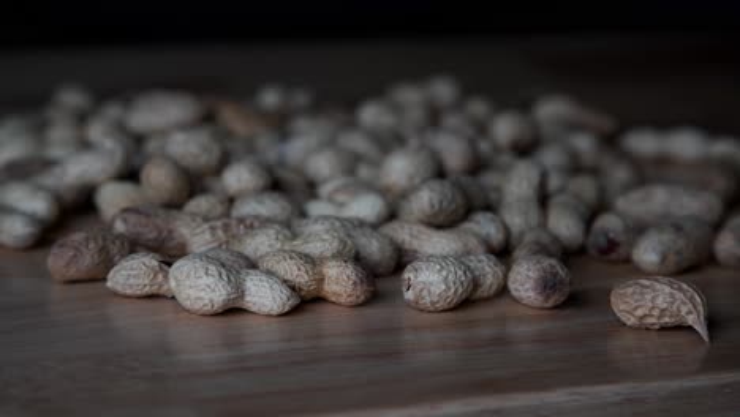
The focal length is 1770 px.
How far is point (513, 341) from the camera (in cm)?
46.0
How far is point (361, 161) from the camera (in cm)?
59.2
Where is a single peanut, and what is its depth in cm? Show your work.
Position in the image: (228, 288)
Opposite edges: (169, 277), (299, 300)
Apparent span = √((299 - 169)² + (300 - 277)²) = 132 px
Physical span ≈ 3.5 cm
Distance = focal length × physical span / apparent span = 1770 × 3.5 / 132 = 46.9 cm
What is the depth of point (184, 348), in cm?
45.0
